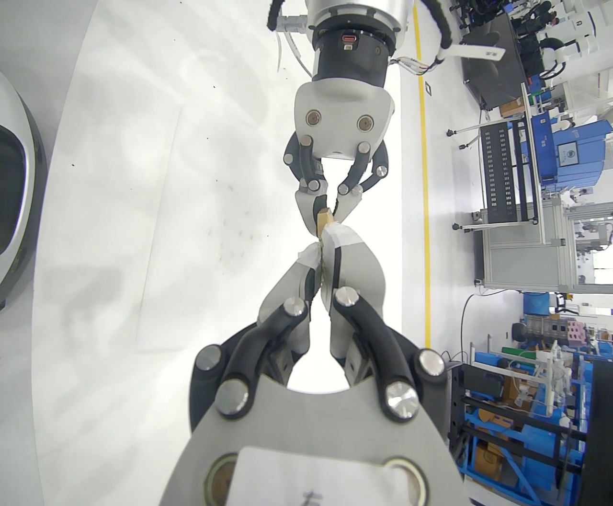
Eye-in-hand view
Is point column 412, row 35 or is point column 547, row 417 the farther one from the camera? Point column 412, row 35.
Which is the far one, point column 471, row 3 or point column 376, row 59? Point column 471, row 3.
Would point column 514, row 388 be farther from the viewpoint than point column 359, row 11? Yes.
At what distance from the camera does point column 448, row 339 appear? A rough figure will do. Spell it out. Two hundred twenty-five centimetres.
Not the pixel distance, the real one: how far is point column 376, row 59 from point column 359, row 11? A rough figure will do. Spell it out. Three centimetres.
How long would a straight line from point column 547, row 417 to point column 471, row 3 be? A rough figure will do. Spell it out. Five hundred sixty-seven centimetres.
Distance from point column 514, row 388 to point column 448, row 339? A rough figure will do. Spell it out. One hundred three centimetres.
